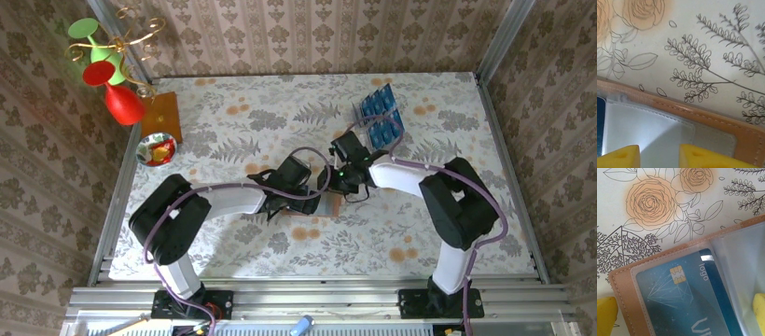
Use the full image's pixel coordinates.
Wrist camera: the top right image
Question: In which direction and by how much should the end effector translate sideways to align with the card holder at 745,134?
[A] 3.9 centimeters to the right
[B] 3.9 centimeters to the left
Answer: A

